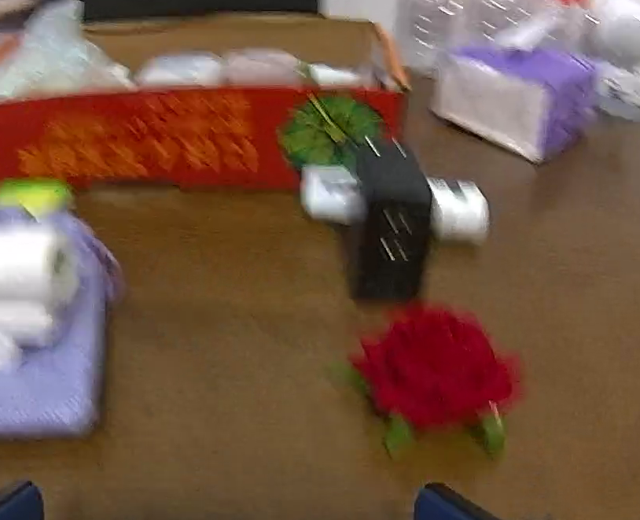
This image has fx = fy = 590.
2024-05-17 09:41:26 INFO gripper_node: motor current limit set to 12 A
I wonder if the small white bottle at x=457, y=208 is further away from the camera than the purple tissue pack at x=513, y=97. Answer yes or no.
no
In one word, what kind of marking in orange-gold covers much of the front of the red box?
Writing
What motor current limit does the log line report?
The motor current limit is set to 12 A.
i need the depth for the red rose at x=438, y=369
In centimeters, please.
As far as I can tell, the red rose at x=438, y=369 is 19.5 cm from the camera.
What depth would a depth sensor at the camera report for the black block at x=391, y=223 in centimeters?
The black block at x=391, y=223 appears at a camera distance of 24.2 cm.
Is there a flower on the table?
Yes, there is.
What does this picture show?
A brown tabletop holds a red artificial-looking flower, a black block-shaped object, a red cardboard box and several other household items.
